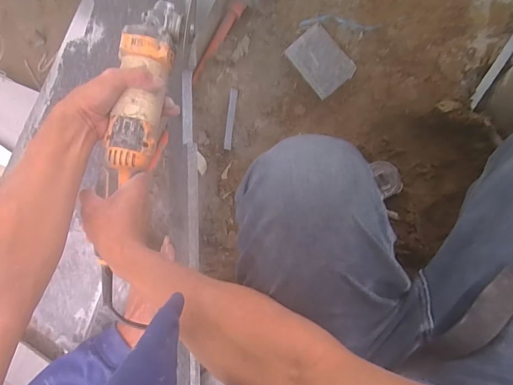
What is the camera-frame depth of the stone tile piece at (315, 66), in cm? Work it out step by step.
Edges: (300, 35), (340, 85)
True size across the line of sight ~ 12.3 cm
Size in pixels = sqrt((340 - 300)**2 + (85 - 35)**2) = 64 px
Focal length ~ 340 px
Depth = focal length * true size / size in pixels = 340 * 12.3 / 64 = 65.3 cm
